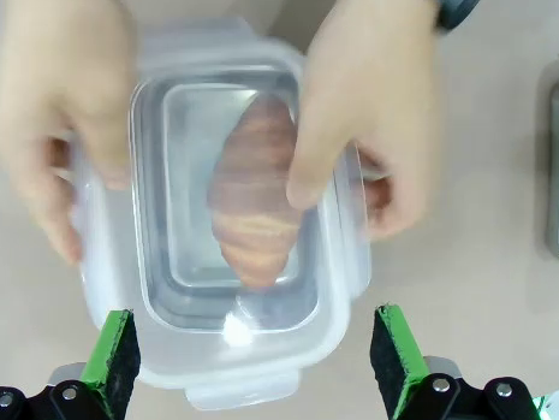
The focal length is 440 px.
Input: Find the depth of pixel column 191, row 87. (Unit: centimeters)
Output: 28 centimeters or so.
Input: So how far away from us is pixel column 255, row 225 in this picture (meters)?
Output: Estimated at 0.26 meters.
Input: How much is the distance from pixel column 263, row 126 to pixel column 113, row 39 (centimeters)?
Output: About 11 centimeters.
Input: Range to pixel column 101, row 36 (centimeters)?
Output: That's 16 centimeters.
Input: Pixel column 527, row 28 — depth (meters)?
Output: Its depth is about 0.31 meters.
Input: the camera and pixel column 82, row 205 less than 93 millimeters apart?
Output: No
